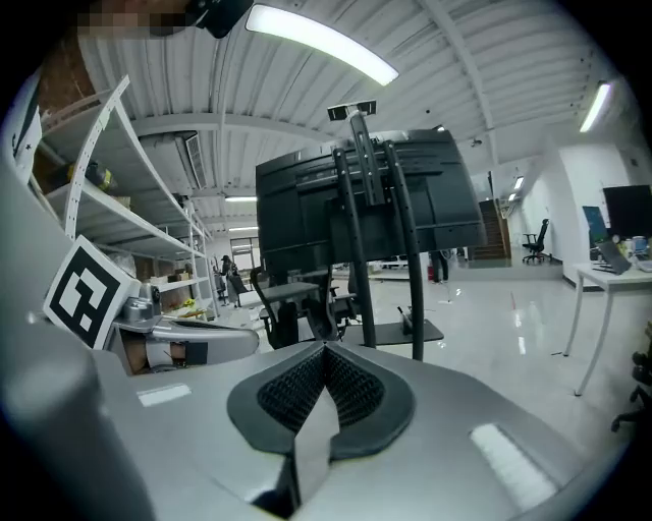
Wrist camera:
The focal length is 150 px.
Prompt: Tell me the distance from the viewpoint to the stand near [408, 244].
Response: 53.3 centimeters.

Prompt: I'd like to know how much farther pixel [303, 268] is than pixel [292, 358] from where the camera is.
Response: 63.6 centimeters.

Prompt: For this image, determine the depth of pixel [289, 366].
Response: 7.0 centimeters.

